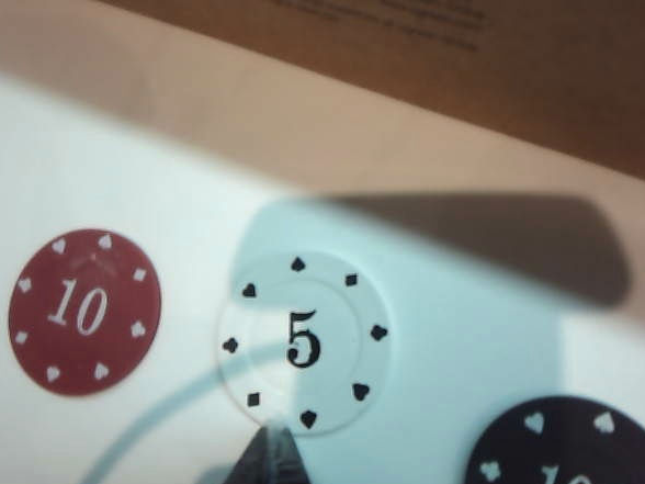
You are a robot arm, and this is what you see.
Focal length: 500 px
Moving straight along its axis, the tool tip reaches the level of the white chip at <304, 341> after 1.8 centimeters.
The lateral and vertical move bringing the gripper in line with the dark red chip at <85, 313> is 4.7 centimeters to the left and 0.4 centimeters up.
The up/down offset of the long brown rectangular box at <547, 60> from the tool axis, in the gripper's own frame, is 6.3 centimeters up.
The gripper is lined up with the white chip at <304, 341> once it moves 0.5 centimeters to the right and 0.5 centimeters up.
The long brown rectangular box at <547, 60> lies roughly 8.1 centimeters from the fingertips.
